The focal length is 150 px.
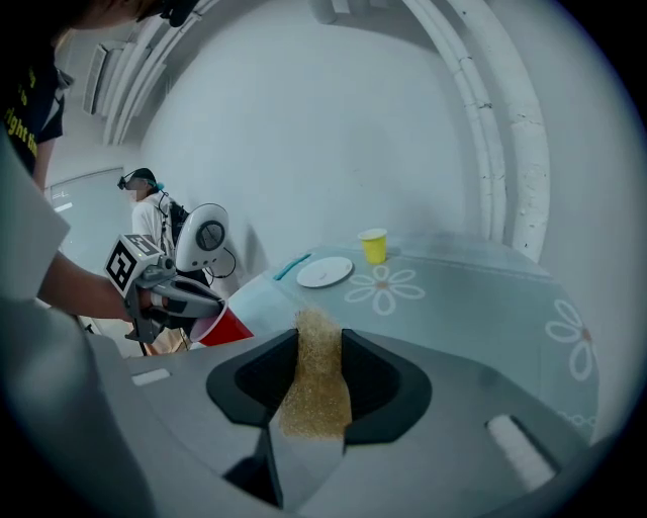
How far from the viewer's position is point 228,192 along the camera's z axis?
93.3 centimetres

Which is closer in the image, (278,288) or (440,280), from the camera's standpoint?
(440,280)

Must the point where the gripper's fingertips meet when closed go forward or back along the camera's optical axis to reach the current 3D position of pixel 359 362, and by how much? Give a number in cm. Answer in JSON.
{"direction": "back", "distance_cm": 2.9}

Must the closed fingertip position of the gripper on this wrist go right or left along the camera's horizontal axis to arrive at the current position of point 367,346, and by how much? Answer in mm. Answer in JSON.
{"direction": "right", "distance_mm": 31}

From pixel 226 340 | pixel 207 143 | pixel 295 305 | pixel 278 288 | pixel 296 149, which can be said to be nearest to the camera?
pixel 226 340

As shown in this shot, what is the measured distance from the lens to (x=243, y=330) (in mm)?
200

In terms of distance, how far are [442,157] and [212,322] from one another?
0.970 m

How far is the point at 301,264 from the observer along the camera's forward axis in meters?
0.534

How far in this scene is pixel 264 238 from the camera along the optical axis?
3.283 ft

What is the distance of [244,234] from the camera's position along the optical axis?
1.041 m

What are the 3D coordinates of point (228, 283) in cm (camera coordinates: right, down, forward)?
(-93.1, 27.5, 134.3)

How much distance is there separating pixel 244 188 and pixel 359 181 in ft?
2.388

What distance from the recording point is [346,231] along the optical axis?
0.825m

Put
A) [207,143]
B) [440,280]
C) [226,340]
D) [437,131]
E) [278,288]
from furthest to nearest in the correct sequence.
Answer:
[207,143] > [437,131] > [278,288] > [440,280] > [226,340]

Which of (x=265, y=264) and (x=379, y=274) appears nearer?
(x=379, y=274)

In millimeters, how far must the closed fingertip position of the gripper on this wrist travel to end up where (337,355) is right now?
27

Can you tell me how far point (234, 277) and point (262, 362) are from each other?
57.66 inches

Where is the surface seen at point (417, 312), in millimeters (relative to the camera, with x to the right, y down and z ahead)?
(147, 90, 212)

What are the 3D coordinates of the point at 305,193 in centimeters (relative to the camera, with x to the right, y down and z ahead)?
(-10.1, -34.1, 80.3)

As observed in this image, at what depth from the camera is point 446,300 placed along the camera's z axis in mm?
208

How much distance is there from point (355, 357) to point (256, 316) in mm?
307

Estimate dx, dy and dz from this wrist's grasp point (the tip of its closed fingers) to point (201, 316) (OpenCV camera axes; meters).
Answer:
(-0.173, 0.036, 0.074)

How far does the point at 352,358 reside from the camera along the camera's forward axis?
0.280 feet

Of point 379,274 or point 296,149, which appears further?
point 296,149

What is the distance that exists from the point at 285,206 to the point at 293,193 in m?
0.095

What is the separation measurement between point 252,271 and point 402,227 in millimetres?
1121

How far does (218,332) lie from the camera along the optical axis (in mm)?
163
